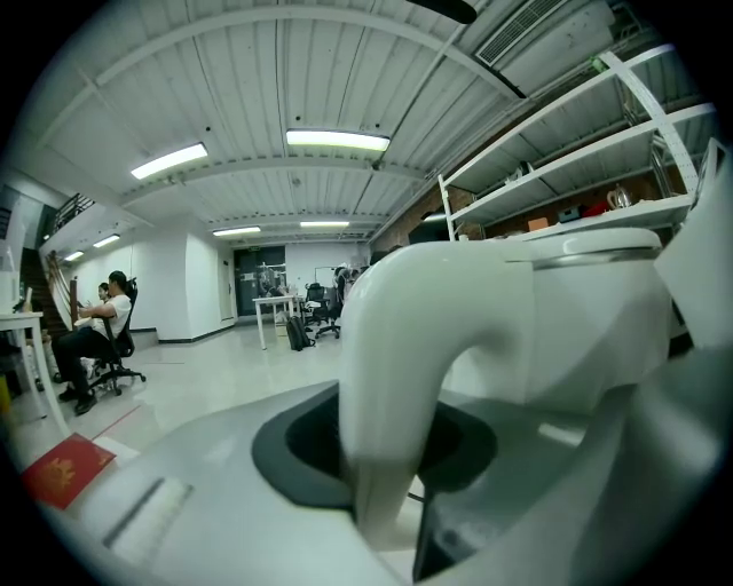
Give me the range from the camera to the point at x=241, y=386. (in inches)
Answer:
Approximately 46.4 inches.
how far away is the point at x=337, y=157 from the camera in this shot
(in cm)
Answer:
Its depth is about 221.3 centimetres.
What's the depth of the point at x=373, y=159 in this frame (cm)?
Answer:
The point at x=373, y=159 sits about 234.6 centimetres away.
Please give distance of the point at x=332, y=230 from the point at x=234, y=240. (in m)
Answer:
Estimated: 2.874 metres.
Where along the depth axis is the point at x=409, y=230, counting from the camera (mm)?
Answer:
Approximately 3557 millimetres.
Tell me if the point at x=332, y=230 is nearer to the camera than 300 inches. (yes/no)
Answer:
Yes.
